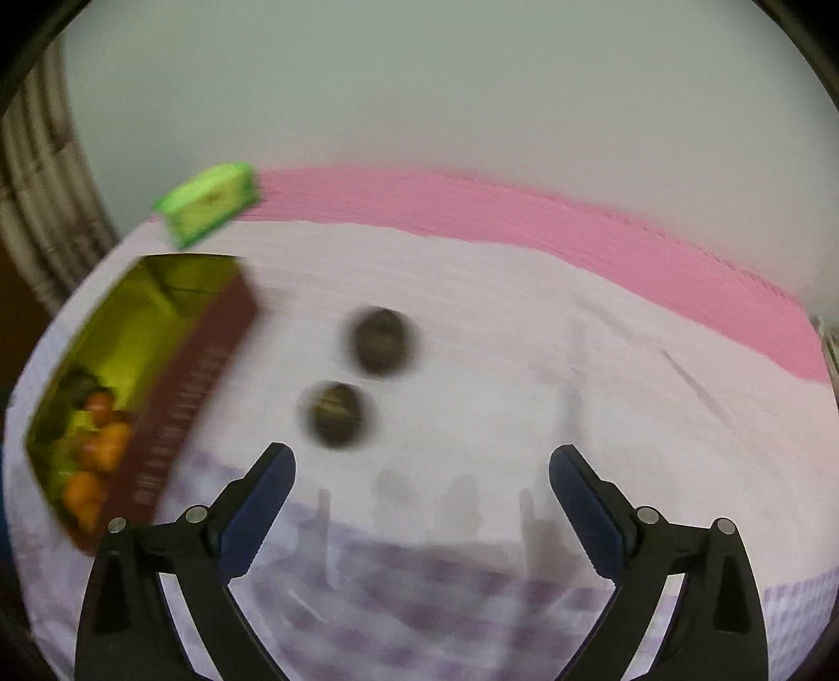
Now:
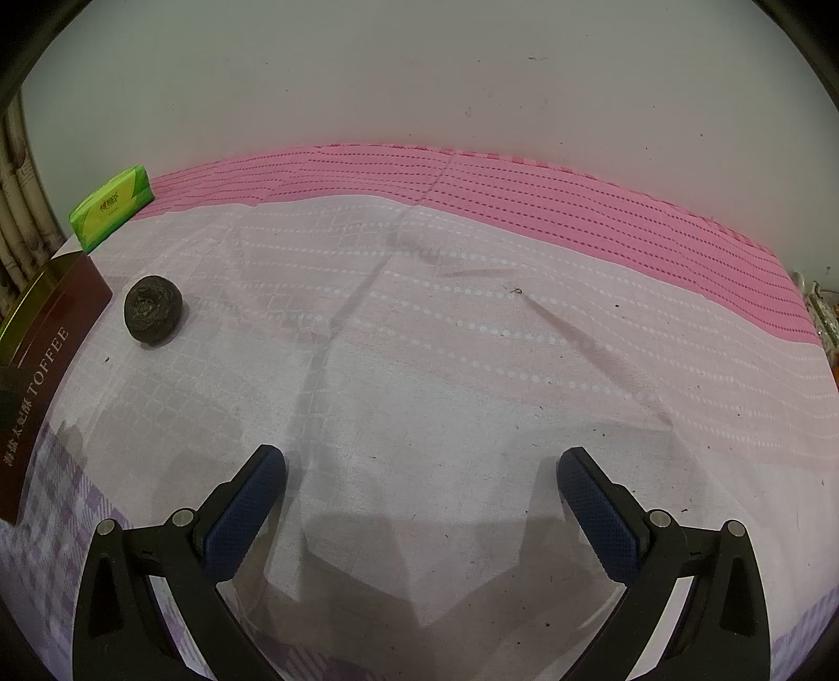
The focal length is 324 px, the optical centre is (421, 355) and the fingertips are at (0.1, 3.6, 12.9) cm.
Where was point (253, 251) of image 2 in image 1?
[459, 290]
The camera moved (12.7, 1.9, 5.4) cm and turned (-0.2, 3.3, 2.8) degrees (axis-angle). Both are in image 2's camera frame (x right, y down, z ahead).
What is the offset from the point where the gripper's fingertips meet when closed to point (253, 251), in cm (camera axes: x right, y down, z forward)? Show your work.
Same point in image 1: (459, 290)
Lens distortion: too large to triangulate
Depth: about 19.2 cm
Right of the camera: about -11.5 cm
Down from the camera: about -7.1 cm
From the fingertips = (right, down, depth) - fingertips = (-11.5, -7.1, 19.2) - (0.1, 3.6, 12.9) = (-11.6, -10.7, 6.3) cm
Between the fingers? no
